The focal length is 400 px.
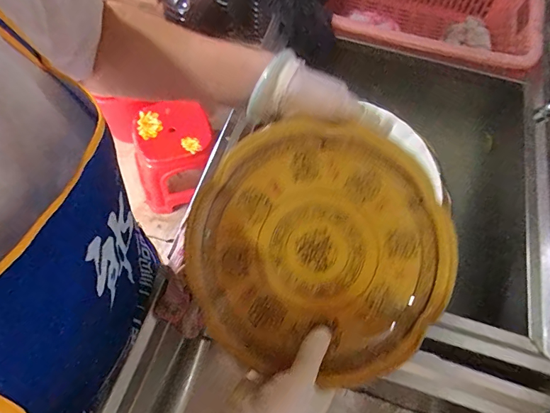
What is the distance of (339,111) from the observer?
381 mm

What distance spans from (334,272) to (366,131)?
0.463 ft

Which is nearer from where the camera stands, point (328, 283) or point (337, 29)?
point (328, 283)

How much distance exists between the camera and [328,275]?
15.89 inches

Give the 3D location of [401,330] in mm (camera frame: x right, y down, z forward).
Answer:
(120, 118, 385)

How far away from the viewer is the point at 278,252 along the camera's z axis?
1.327 feet

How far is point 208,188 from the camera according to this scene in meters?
0.393

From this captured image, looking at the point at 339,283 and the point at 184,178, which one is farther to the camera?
the point at 184,178

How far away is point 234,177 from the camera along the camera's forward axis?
1.320 ft

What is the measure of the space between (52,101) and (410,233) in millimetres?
318

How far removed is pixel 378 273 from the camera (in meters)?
0.401

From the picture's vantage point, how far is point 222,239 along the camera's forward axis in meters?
0.400

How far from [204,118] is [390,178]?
1069mm

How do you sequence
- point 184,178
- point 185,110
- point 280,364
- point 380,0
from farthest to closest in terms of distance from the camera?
point 184,178
point 185,110
point 380,0
point 280,364

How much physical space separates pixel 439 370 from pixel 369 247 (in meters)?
0.197

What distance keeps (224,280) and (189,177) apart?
1271 mm

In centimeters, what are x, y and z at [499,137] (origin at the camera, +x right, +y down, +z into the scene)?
(41.9, -12.9, 75.6)

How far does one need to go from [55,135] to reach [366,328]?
0.310 metres

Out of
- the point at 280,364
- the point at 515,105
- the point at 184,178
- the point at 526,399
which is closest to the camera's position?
the point at 280,364

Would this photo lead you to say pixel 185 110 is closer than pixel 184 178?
Yes

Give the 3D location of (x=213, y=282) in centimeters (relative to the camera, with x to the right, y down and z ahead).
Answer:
(-5.9, 7.3, 39.2)

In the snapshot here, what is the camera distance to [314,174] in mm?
403

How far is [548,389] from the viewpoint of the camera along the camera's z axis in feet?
1.537
